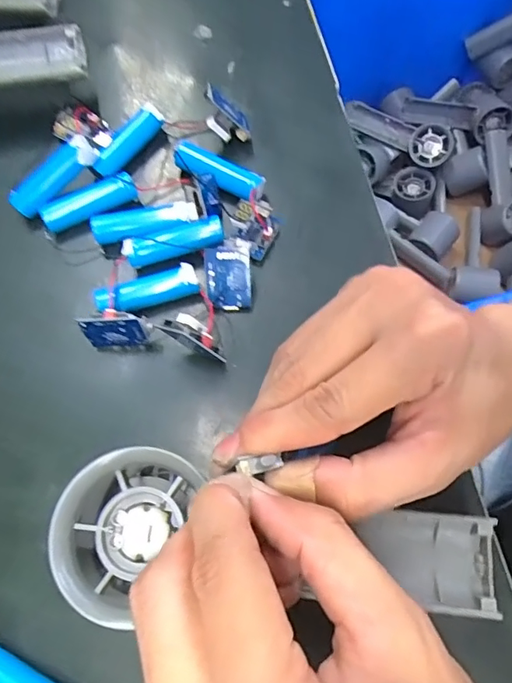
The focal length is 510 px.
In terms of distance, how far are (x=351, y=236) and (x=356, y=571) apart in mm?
178

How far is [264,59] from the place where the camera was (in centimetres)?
31.2

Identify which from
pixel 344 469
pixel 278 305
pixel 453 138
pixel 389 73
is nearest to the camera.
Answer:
pixel 344 469

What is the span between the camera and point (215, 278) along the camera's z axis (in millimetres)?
252

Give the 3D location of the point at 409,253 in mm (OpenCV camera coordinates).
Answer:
(213, -122, 702)

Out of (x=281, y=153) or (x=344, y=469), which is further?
(x=281, y=153)

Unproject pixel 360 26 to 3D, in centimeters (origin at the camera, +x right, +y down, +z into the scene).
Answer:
(15.8, -47.5, 76.4)

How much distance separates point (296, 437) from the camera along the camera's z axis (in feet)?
0.549

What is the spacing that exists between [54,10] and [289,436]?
0.289 metres

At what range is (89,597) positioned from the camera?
17.1cm

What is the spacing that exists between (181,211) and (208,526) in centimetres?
17.4

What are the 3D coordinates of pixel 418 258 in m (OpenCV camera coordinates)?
(0.225, -0.115, 0.704)

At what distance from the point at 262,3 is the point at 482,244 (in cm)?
53.3

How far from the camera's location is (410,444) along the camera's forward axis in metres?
0.173

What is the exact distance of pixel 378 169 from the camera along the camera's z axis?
0.752m

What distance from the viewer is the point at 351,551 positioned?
0.145 metres

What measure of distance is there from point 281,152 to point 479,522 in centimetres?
21.5

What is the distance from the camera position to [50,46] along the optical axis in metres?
0.285

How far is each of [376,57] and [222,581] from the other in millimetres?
891

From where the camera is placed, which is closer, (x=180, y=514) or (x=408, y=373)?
(x=408, y=373)

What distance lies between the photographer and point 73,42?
0.283 m

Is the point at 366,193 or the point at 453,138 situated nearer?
the point at 366,193

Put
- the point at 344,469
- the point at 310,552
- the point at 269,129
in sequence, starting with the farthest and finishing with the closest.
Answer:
the point at 269,129 > the point at 344,469 > the point at 310,552
